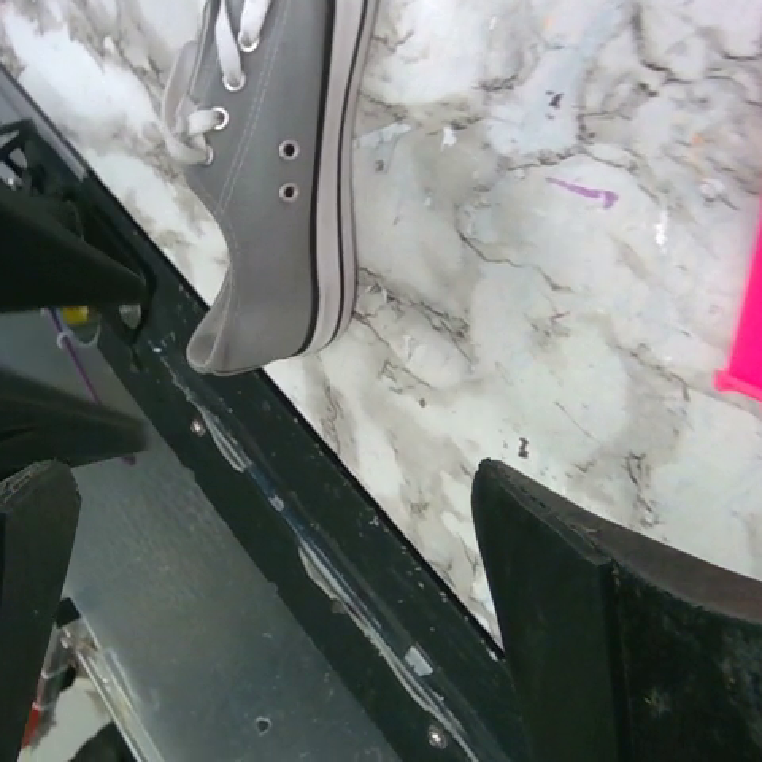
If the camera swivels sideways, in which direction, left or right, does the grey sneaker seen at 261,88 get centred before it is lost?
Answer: left
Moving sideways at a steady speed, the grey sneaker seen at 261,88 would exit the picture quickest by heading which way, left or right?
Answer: left
